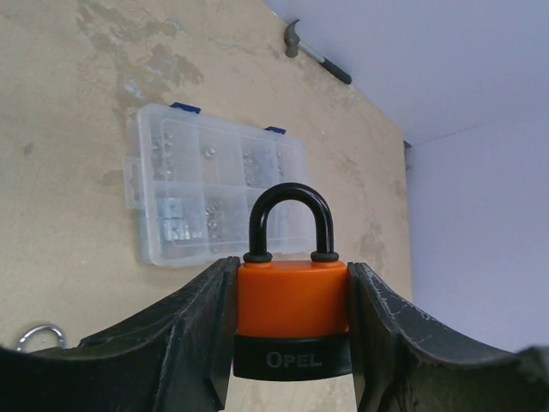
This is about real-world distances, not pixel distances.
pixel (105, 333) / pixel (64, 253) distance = 242 millimetres.
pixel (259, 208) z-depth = 139 millimetres.
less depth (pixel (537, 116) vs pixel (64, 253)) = Pixel (64, 253).
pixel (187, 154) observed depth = 334 millimetres.
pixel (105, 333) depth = 80 millimetres.
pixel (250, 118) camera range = 463 millimetres.
